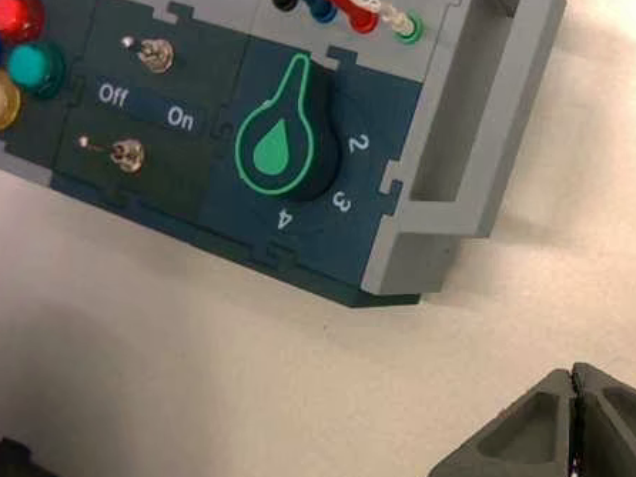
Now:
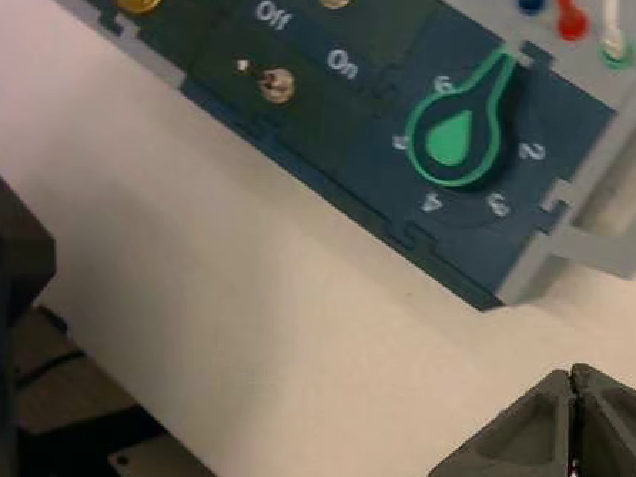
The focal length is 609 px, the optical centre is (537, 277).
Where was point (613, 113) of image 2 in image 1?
[420, 85]
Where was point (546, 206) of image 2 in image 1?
[384, 189]
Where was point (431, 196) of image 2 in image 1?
[282, 213]
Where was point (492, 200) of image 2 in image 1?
[335, 199]
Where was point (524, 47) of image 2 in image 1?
[328, 52]
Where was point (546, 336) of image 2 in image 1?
[461, 332]
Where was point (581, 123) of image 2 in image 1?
[394, 104]
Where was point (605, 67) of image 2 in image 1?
[402, 46]
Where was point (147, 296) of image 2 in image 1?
[95, 400]
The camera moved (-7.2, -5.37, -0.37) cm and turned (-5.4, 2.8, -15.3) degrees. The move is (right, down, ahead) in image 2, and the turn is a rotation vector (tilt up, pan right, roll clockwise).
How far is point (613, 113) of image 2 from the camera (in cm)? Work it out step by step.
Same point in image 1: (420, 85)
Lens distortion: small
Corrected for the turn = (420, 85) rotated by (5.4, -2.8, 15.3) degrees = (450, -11)
Disparity in x = 450 - 613 = -163 px
Pixels from centre = 450 - 537 = -87 px
Depth = (focal length * move right - pixels from centre * move ahead) / disparity = (609 * (-7.2) - (-87) * (-0.37)) / (-163) = (-4384.8 - 32.19) / (-163) = -4416.99 / (-163) = 27.1 cm
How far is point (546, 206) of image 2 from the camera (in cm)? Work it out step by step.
Same point in image 1: (384, 189)
Lens distortion: small
Corrected for the turn = (384, 189) rotated by (5.4, -2.8, 15.3) degrees = (386, 86)
Disparity in x = 386 - 546 = -160 px
Pixels from centre = 386 - 537 = -151 px
Depth = (focal length * move right - pixels from centre * move ahead) / disparity = (609 * (-7.2) - (-151) * (-0.37)) / (-160) = (-4384.8 - 55.87) / (-160) = -4440.67 / (-160) = 27.8 cm
